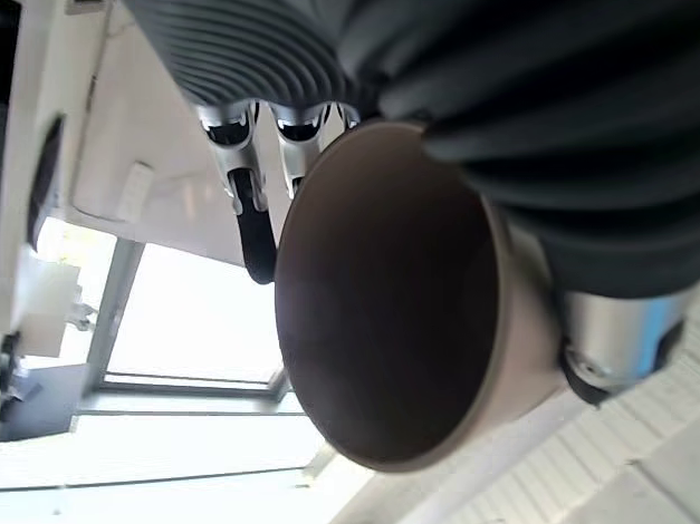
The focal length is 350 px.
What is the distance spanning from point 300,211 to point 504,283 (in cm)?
7.4

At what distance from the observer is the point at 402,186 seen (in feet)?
0.378

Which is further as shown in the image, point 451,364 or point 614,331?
point 451,364

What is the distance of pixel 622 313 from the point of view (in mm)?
64

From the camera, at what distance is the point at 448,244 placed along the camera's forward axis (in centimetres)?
14.1

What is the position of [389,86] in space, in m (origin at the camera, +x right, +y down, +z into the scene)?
(0.007, -0.033, 0.067)

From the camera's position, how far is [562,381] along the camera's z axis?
0.086 meters

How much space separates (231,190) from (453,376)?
0.367ft

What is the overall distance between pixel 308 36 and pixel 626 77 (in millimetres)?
61

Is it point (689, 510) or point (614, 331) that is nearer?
point (614, 331)

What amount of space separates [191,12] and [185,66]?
0.069 ft

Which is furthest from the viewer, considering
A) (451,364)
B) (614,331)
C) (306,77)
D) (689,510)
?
(689,510)

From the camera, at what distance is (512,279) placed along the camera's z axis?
0.064 metres

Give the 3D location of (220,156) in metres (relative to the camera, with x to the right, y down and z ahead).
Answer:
(-0.049, -0.040, 0.135)

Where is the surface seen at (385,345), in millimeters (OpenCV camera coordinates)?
(13, 32, 129)

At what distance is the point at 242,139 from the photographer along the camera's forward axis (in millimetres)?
131

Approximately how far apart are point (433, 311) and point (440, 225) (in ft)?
0.117

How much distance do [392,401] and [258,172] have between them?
0.101m

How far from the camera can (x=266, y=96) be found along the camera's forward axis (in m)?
0.104

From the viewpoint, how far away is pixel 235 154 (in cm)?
13.4

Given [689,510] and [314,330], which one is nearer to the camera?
[314,330]

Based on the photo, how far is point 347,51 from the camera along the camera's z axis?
6.7 centimetres

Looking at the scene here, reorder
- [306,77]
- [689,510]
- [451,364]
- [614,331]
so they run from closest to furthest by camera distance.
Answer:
[614,331], [306,77], [451,364], [689,510]
